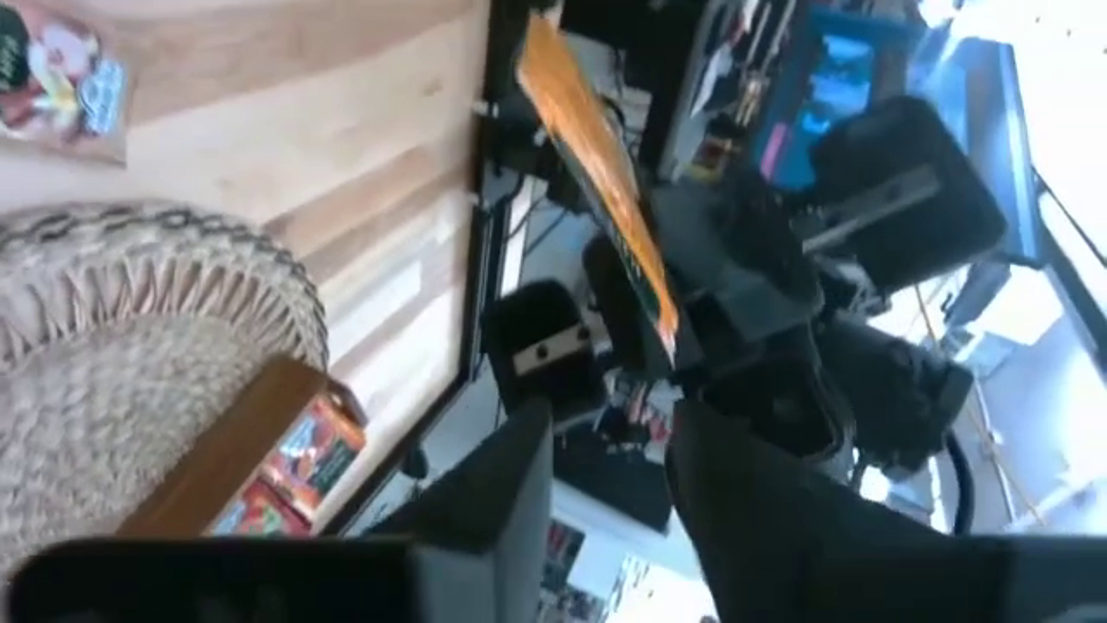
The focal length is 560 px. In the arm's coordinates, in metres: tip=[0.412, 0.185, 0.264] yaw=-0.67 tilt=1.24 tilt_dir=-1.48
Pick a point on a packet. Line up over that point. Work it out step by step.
Packet: at (66, 77)
Going straight down, the gripper lands: left of the picture
Error right in the picture ≈ 0.048 m
Error up in the picture ≈ -0.063 m
Picture right, in the arm's axes = (cos(yaw), sin(yaw)) = (cos(-0.67), sin(-0.67)) = (0.784, -0.621)
Picture up, in the arm's axes = (-sin(yaw), cos(yaw)) = (0.621, 0.784)
Move = error right × picture right + error up × picture up = 0.048 × (0.784, -0.621) + (-0.063) × (0.621, 0.784) = (-0.001, -0.079) m
Goal = tip + move = (0.412, 0.185) + (-0.001, -0.079) = (0.411, 0.106) m
Length of the move = √((-0.001)² + (-0.079)²) = 0.079 m
Lined up to begin with (within 0.02 m)? 0.079 ≥ 0.02, so no
